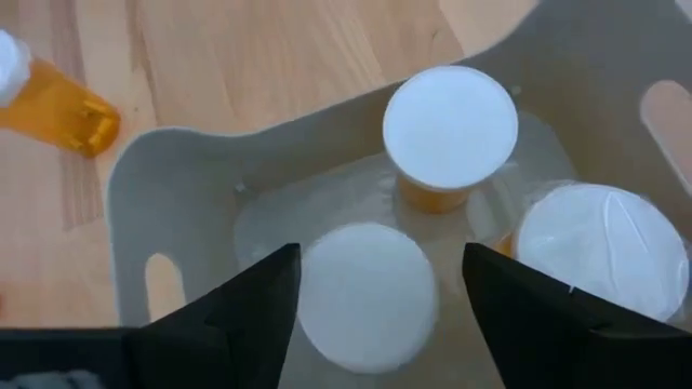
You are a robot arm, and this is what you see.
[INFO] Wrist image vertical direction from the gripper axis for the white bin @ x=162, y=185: up
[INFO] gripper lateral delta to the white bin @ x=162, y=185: 8.3 centimeters to the left
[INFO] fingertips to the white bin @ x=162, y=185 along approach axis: 3.3 centimeters
